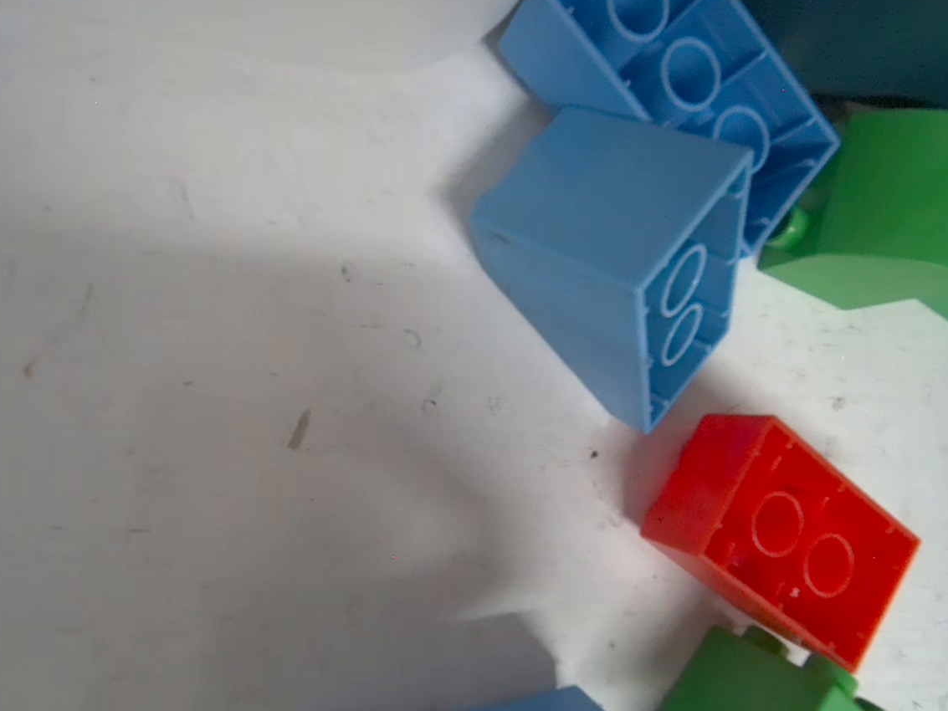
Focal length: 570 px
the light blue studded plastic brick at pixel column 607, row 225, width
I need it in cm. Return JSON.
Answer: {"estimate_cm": 5.9}
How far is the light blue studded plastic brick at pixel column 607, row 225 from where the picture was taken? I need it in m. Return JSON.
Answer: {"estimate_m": 0.098}
